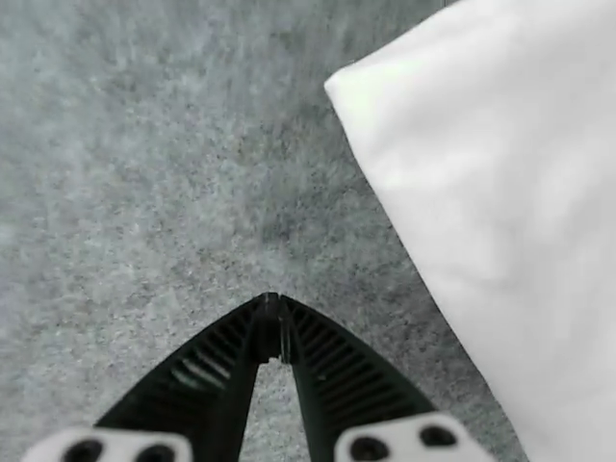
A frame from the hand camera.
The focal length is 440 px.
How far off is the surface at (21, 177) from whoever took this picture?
approximately 5.1 in
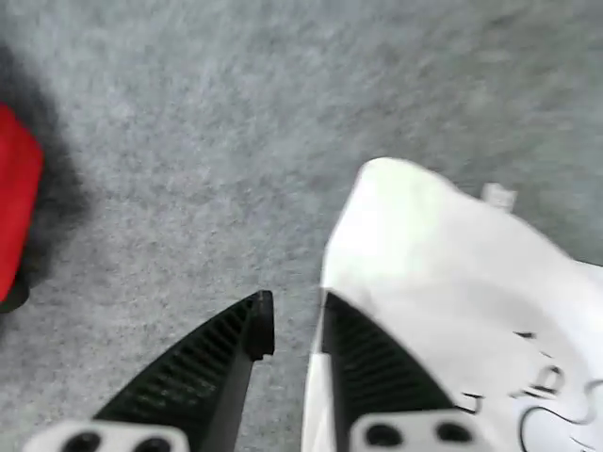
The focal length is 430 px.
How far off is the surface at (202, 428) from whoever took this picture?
approximately 3.0 in
